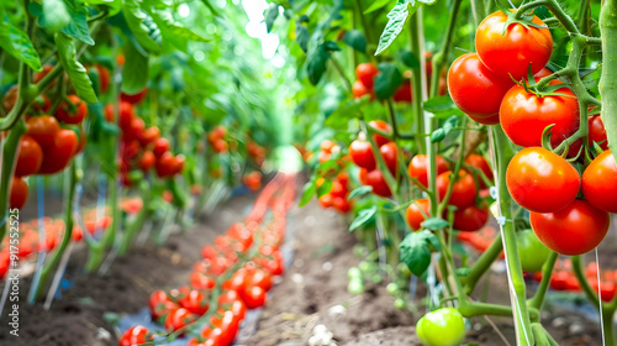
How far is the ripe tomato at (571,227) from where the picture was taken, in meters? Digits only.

0.527

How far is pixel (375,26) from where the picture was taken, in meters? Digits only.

0.986

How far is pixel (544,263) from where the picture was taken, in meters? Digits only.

0.750

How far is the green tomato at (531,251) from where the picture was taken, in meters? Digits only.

0.727

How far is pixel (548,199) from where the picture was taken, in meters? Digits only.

0.508

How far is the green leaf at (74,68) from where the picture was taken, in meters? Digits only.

0.691

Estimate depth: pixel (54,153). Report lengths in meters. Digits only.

0.847

